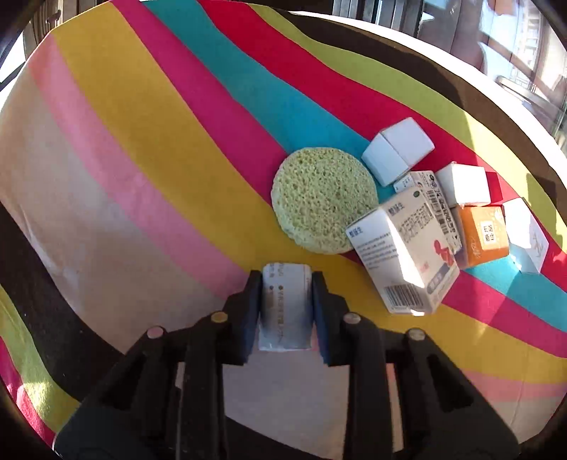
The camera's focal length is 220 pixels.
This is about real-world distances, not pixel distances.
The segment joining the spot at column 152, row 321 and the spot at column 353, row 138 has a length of 19 cm.
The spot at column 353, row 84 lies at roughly 18 cm from the camera.
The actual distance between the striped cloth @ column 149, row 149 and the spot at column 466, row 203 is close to 22 cm.
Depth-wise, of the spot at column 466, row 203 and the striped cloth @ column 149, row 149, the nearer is the striped cloth @ column 149, row 149.
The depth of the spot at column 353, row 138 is 17 cm.
